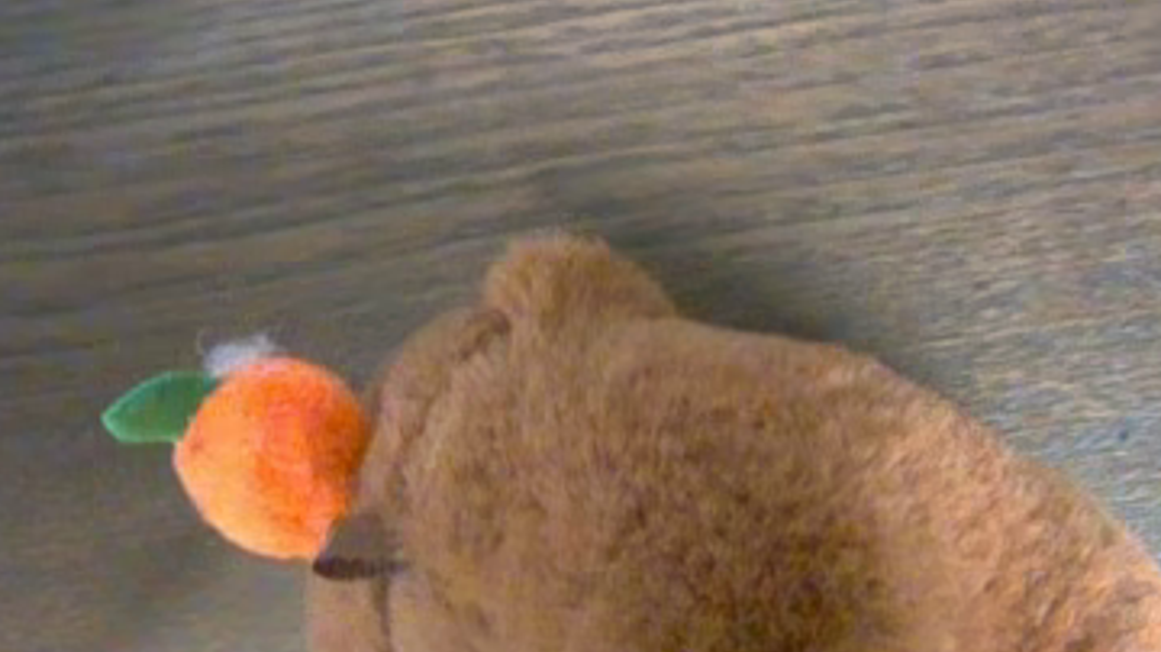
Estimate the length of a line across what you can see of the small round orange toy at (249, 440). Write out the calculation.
True span ≈ 2.0 cm
Edge pixels: (195, 501), (318, 365)
Apparent span = √((318 − 195)² + (501 − 365)²) = 183 px
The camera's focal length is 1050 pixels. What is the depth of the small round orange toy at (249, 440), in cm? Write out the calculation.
Distance from the camera = focal length × true span / apparent span = 1050 × 2.0 / 183 = 11.5 cm
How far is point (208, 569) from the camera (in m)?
0.17
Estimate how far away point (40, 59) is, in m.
0.17
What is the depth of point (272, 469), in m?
0.12
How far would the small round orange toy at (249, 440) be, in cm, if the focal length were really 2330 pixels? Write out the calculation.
Distance from the camera = focal length × true span / apparent span = 2330 × 2.0 / 183 = 25.5 cm
